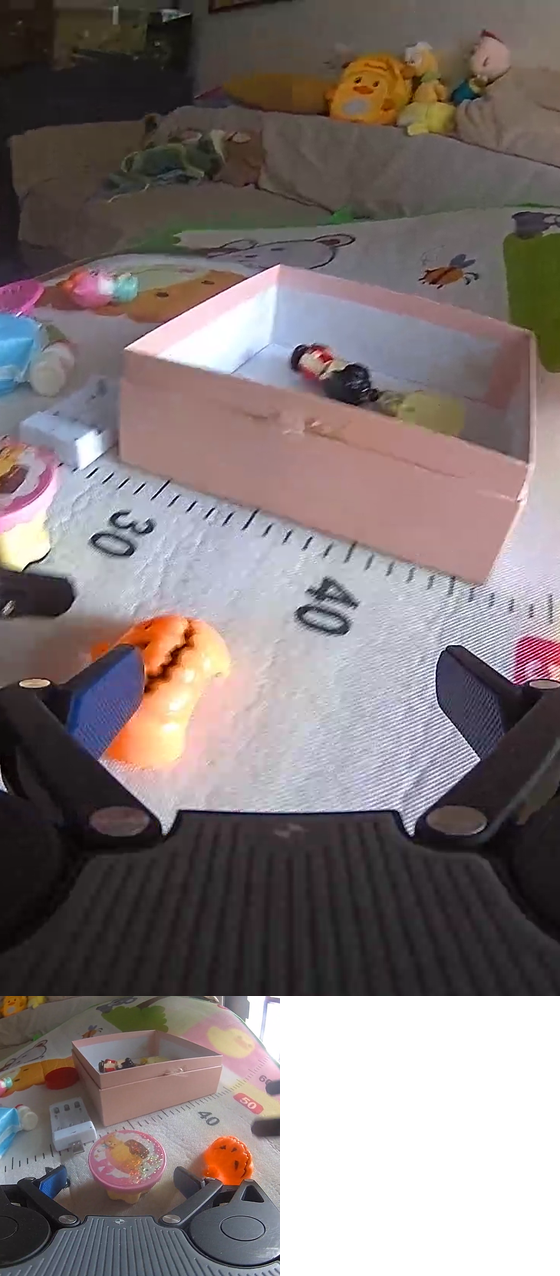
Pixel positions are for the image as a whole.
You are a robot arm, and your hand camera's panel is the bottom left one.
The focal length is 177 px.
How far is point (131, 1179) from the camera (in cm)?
10.7
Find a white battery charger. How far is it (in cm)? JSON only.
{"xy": [70, 1123], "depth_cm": 20.2}
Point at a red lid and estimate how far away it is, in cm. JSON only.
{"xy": [61, 1078], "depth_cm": 29.9}
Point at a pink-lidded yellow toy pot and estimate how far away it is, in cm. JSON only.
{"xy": [127, 1161], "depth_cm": 11.8}
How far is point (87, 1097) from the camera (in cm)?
26.5
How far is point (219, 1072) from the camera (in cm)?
23.0
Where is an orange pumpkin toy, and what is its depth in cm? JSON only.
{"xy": [228, 1159], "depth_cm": 13.8}
